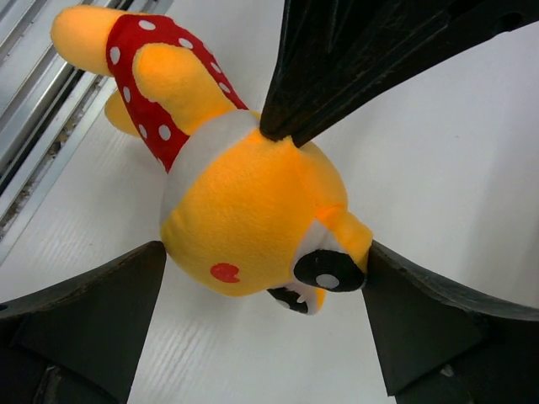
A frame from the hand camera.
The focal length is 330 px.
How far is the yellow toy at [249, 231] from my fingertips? 24mm
